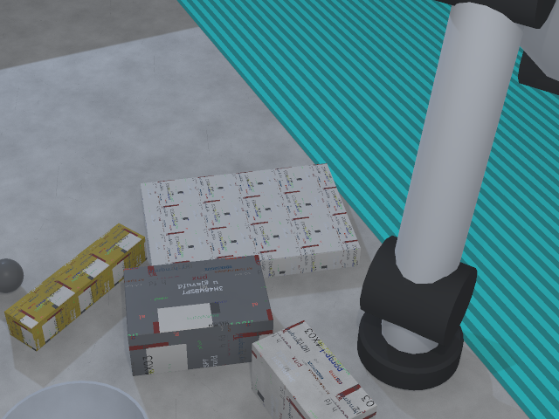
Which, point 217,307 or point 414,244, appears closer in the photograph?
point 414,244

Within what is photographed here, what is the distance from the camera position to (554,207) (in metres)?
2.190

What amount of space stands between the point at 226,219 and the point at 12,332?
11.23 inches

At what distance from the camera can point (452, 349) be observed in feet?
3.148

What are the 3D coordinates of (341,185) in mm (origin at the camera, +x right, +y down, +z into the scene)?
(151, -59, 2235)

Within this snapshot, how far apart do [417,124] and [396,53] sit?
0.366m

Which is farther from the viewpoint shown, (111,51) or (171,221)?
(111,51)

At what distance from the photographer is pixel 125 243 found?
1.067 meters

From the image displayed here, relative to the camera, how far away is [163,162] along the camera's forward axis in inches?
49.19

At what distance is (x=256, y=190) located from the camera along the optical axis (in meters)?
1.163

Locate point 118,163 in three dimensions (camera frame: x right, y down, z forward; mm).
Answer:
(-221, -63, 1246)

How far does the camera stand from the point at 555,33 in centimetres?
86.4

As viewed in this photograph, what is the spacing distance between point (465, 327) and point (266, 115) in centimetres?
78.0

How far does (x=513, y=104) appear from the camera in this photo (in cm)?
252.6

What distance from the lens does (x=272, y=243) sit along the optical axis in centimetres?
108.8

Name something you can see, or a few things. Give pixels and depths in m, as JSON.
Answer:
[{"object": "ball", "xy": [10, 275], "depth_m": 1.031}]

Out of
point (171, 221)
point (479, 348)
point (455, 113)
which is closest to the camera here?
point (455, 113)

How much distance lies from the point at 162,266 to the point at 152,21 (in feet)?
2.205
